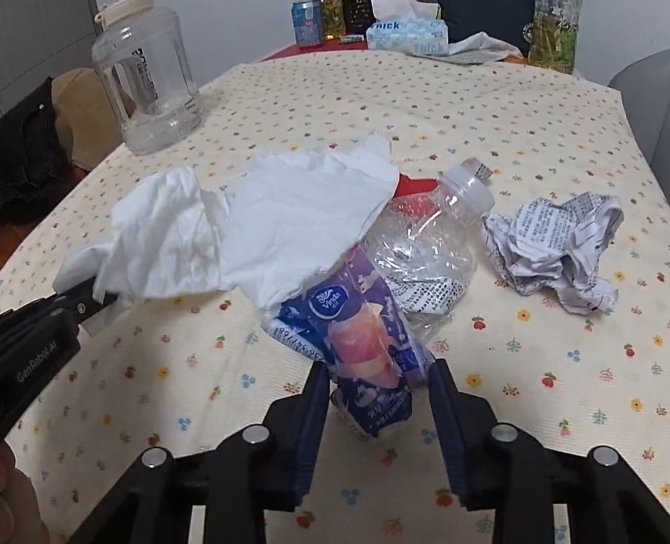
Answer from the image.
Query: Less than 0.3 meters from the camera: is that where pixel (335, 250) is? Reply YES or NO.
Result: YES.
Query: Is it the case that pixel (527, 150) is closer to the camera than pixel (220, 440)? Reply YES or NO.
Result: NO.
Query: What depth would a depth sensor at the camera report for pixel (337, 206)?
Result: 0.151 meters.
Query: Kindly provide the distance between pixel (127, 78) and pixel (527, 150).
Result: 0.442 meters.
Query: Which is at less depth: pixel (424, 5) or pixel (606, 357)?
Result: Pixel (606, 357).
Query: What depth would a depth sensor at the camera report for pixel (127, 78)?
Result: 0.312 meters.
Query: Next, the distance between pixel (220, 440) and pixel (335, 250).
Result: 0.103 meters.
